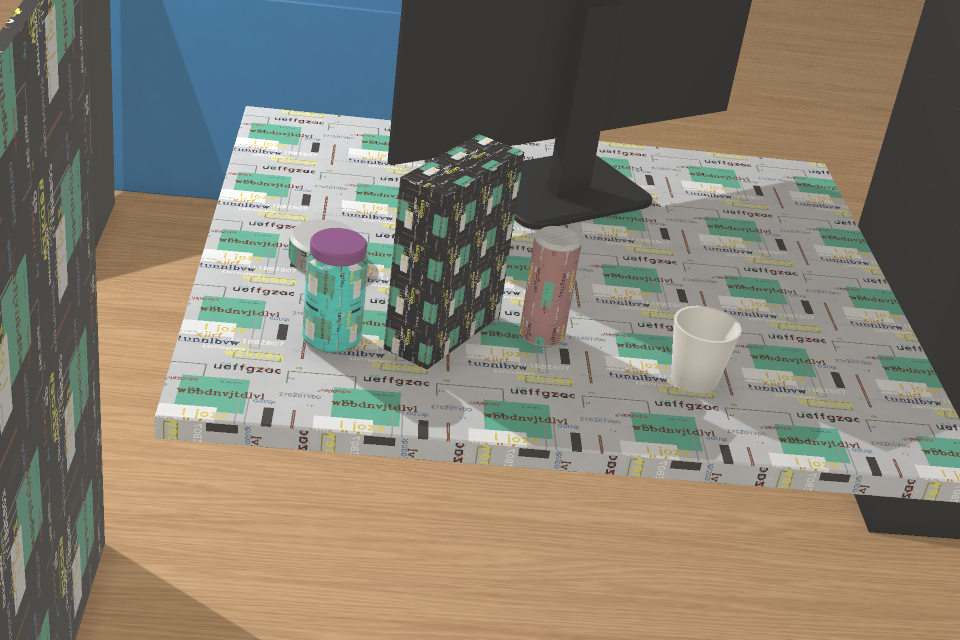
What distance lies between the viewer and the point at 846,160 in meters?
4.35

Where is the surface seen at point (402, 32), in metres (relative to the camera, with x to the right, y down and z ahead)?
(-0.092, -0.342, 1.653)

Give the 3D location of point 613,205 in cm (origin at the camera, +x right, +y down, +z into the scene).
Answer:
(18.2, -15.6, 189.7)

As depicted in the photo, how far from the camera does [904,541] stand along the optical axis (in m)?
2.79

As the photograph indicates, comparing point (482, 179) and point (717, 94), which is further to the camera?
point (717, 94)

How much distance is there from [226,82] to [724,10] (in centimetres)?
183.9

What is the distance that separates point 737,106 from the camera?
462.2 cm

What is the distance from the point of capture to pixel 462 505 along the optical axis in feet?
8.93

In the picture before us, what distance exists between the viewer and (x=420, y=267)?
4.828 ft

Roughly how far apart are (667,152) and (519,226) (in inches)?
14.42

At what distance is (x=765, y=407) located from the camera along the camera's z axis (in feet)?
5.07

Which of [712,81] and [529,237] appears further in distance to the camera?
[712,81]

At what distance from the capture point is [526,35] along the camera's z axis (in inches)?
69.13

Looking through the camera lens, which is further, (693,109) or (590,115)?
(693,109)

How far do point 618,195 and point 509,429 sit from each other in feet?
1.89

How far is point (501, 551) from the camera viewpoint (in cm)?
262.2

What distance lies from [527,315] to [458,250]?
14.4 centimetres
